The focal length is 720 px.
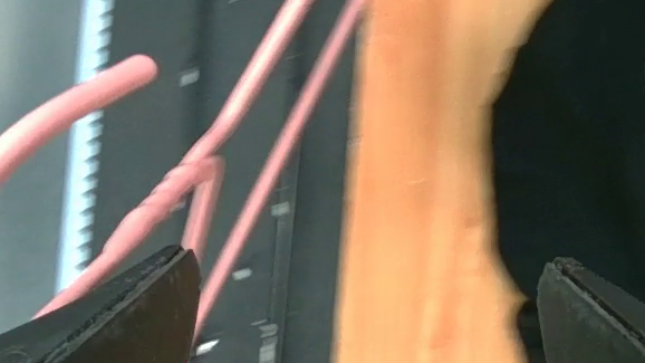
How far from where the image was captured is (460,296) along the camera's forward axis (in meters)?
0.423

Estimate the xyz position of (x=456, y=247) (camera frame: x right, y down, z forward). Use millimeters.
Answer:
(80, 39, 425)

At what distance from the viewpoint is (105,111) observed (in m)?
0.443

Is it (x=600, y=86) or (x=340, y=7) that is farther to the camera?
(x=340, y=7)

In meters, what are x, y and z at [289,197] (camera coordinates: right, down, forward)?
(-0.019, 0.009, 0.436)

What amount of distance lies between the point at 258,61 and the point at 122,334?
0.336 metres

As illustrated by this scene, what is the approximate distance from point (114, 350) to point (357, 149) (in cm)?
33.3

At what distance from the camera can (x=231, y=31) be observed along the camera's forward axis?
0.440 m

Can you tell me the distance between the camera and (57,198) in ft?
1.460

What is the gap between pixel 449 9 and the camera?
1.410 ft

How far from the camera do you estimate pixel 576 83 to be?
37.3 centimetres

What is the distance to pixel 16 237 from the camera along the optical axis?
1.466 ft

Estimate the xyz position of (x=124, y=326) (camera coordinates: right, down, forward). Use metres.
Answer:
(-0.030, 0.022, 0.112)

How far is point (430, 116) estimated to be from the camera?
16.88 inches

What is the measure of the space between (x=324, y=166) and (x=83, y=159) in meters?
0.146

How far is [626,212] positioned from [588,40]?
0.092 metres

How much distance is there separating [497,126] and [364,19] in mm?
106

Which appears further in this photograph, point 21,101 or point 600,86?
point 21,101

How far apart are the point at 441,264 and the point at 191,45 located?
200mm

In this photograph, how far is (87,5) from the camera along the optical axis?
0.447 meters
